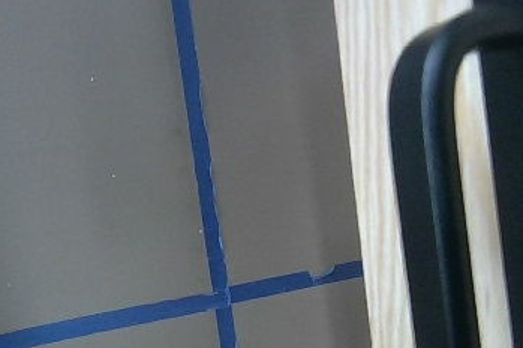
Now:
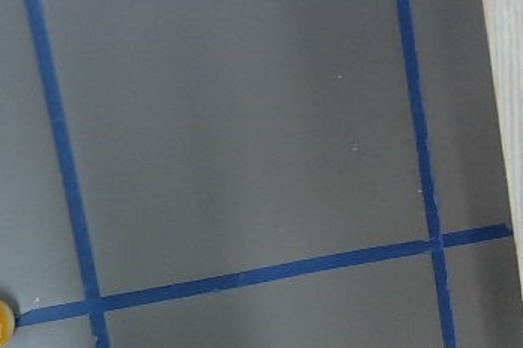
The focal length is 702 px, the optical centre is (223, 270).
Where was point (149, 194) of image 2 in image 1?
out of view
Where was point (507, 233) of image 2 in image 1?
[309, 283]
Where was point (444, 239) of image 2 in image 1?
[232, 292]
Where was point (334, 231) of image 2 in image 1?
[86, 284]
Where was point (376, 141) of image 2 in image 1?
[143, 166]
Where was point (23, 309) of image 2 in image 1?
out of view
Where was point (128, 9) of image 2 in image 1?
out of view
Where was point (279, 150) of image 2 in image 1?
[6, 174]
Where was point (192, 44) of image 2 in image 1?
out of view
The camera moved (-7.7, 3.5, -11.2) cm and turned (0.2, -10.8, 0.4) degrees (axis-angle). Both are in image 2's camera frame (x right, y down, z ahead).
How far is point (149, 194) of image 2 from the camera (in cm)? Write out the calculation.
In image 1: out of view, so can't triangulate
Estimated depth ≈ 45.5 cm
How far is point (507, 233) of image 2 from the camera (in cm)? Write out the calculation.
In image 1: (309, 283)
Lens distortion: small
With the camera's turn undone = (309, 283) rotated by (-0.2, 10.8, -0.4) degrees = (448, 285)
Disparity in x = 448 - 507 = -59 px
Pixels from centre = 448 - 223 = 225 px
Depth = (focal length · move right - pixels from centre · move ahead) / disparity = (702 · (-7.7) - 225 · (-11.2)) / (-59) = (-5405.4 - (-2520)) / (-59) = -2885.4 / (-59) = 48.9 cm
